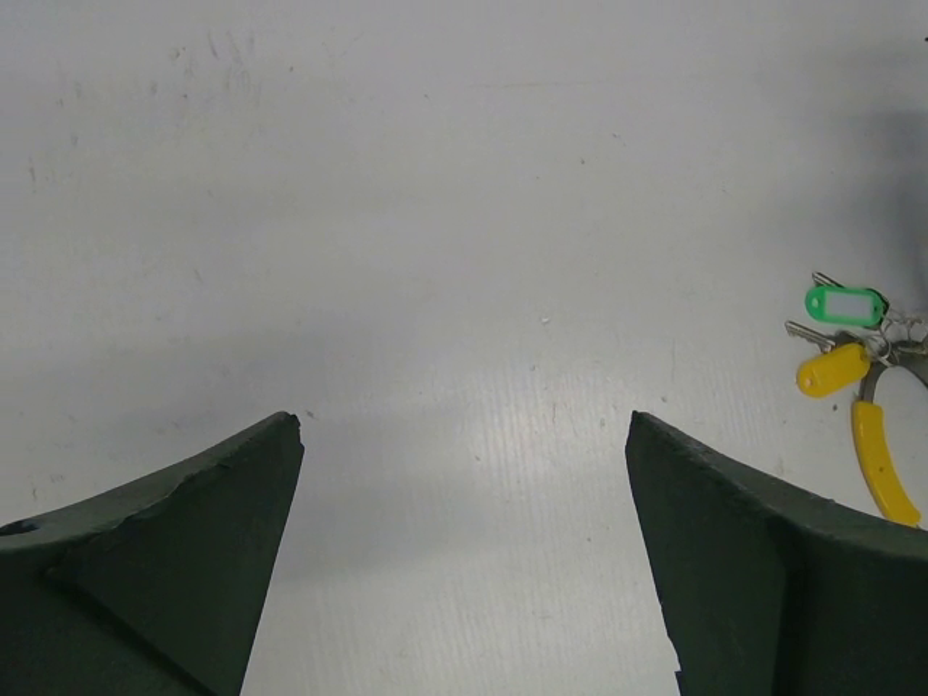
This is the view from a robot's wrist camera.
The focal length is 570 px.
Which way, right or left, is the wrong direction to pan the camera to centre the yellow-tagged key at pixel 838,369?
Left
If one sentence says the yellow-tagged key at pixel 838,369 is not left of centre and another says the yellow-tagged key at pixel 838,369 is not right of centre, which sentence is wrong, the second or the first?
The second
